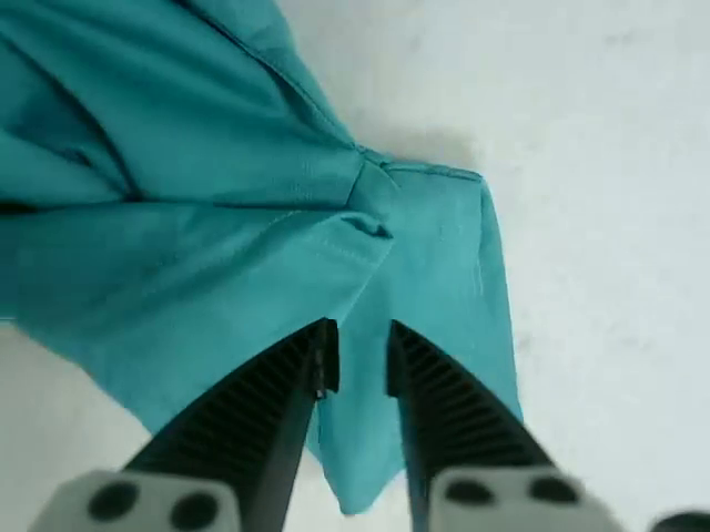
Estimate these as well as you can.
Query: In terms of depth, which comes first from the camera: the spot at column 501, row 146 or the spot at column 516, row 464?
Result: The spot at column 516, row 464
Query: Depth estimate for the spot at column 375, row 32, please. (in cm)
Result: Roughly 18.4 cm
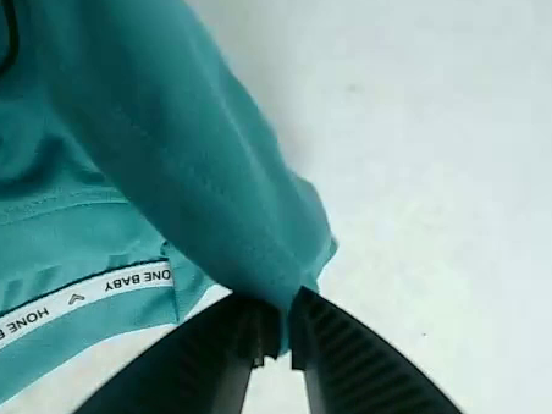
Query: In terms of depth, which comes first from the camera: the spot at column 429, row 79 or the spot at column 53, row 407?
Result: The spot at column 53, row 407
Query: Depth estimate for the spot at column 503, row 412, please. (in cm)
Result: Roughly 27.7 cm
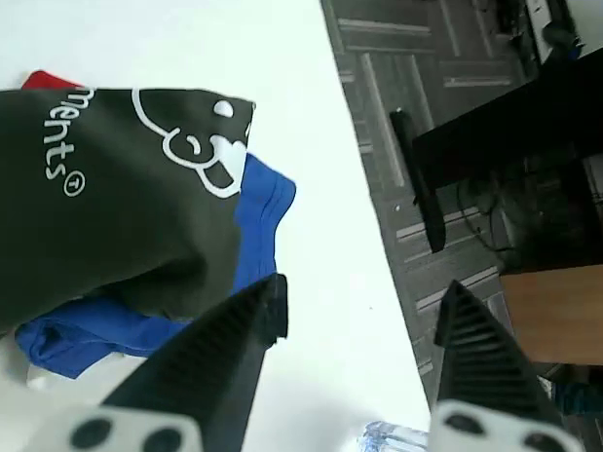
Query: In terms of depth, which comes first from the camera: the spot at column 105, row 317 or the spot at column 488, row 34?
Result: The spot at column 105, row 317
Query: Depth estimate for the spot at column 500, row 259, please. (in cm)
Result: Roughly 169.7 cm
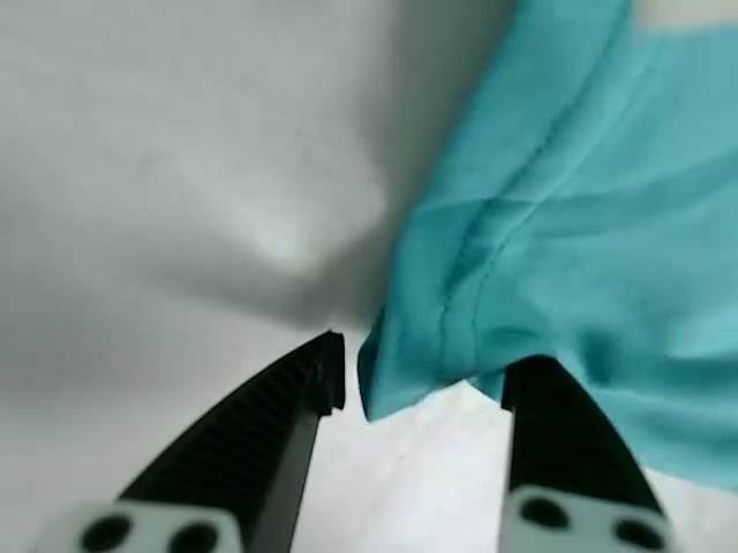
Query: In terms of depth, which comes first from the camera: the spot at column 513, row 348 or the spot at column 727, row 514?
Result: The spot at column 513, row 348
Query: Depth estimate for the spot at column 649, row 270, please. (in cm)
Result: Roughly 11.7 cm
